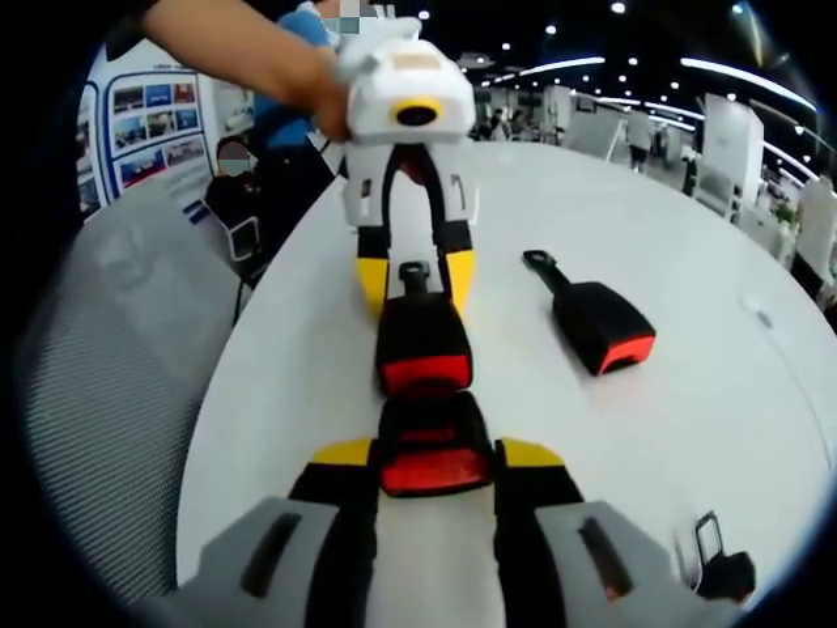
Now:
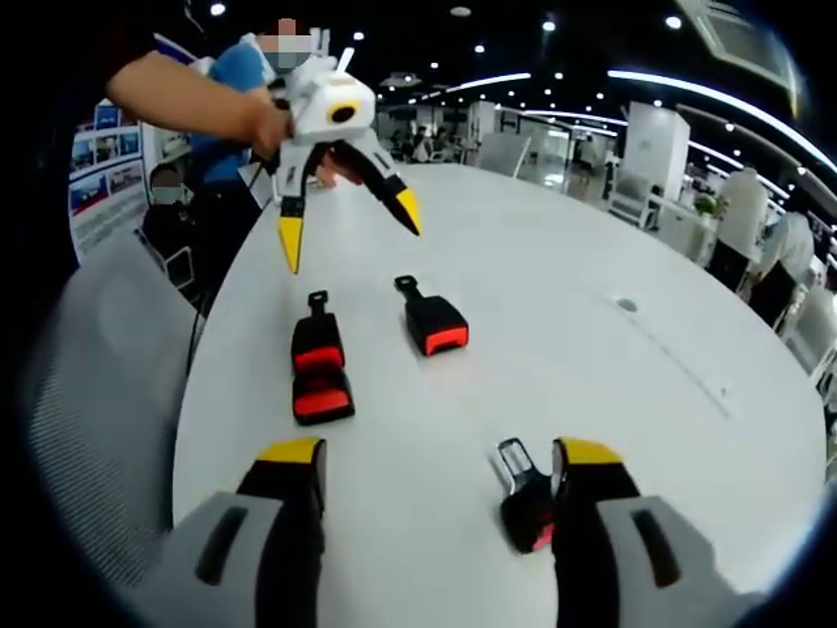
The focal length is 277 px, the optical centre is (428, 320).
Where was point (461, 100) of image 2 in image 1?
[535, 83]
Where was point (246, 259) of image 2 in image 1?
[314, 222]
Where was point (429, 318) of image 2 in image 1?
[600, 318]
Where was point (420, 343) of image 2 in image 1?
[585, 353]
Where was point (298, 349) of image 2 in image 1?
[390, 353]
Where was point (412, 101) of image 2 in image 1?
[486, 83]
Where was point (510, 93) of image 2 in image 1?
[585, 78]
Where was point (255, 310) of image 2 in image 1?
[320, 282]
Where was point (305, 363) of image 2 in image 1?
[402, 378]
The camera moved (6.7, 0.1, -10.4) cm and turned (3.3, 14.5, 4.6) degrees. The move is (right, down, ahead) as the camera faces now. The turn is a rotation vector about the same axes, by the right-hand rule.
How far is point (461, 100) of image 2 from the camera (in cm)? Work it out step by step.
In image 1: (535, 83)
Lens distortion: too large to triangulate
Depth by eye ≈ 502.3 cm
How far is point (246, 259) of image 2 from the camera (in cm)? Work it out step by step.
In image 1: (314, 222)
Lens distortion: too large to triangulate
Depth by eye ≈ 47.0 cm
